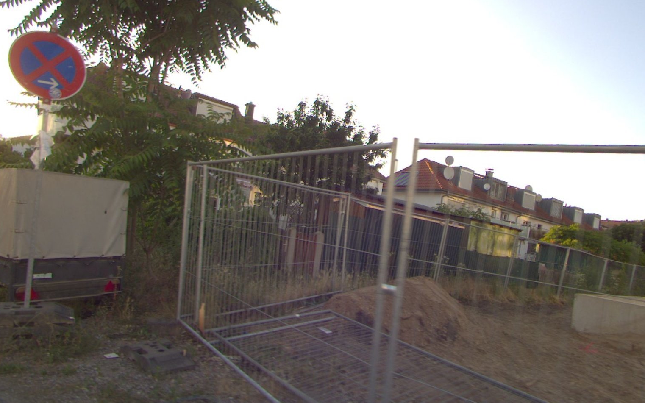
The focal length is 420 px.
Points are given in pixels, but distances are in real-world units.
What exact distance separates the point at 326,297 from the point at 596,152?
6.11m

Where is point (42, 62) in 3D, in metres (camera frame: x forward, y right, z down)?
(4.11, -2.57, -1.22)

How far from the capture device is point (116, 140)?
5.82 meters

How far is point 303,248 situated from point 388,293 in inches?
133

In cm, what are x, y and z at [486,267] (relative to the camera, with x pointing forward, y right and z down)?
(1390, 564, 218)

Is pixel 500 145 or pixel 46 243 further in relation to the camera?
pixel 46 243

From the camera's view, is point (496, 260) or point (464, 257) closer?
point (464, 257)

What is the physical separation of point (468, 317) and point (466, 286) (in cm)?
377

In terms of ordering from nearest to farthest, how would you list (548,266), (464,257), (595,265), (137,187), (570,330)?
(137,187)
(570,330)
(464,257)
(595,265)
(548,266)

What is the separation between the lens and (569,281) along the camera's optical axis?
57.0 ft

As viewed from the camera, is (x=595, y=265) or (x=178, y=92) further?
(x=595, y=265)

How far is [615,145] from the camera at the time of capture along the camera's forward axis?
166 cm

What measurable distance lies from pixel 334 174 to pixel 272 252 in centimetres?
404

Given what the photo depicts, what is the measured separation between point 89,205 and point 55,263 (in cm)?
71

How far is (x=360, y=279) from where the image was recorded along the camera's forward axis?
29.2 feet

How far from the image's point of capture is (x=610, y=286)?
1645 cm

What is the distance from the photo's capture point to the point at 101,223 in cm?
505

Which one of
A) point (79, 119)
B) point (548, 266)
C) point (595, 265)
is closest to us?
point (79, 119)

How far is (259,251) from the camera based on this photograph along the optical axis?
28.0 feet

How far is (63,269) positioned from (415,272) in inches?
342

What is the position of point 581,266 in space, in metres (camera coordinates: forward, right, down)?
(18.52, 12.03, 2.89)

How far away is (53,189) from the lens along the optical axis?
463cm

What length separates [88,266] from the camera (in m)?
4.90
